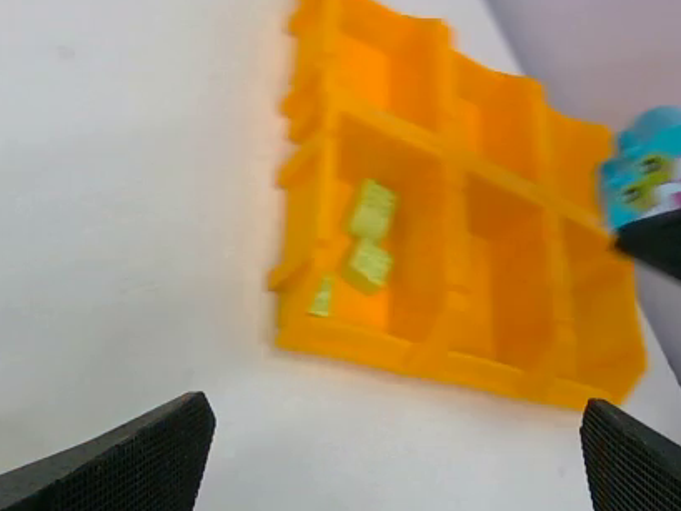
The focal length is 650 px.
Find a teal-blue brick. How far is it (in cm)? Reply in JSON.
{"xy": [660, 167], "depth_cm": 29.7}
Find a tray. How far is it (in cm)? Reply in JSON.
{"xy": [505, 283], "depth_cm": 61.1}
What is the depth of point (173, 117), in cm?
47.0
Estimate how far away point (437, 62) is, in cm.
56.5
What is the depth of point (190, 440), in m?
0.139
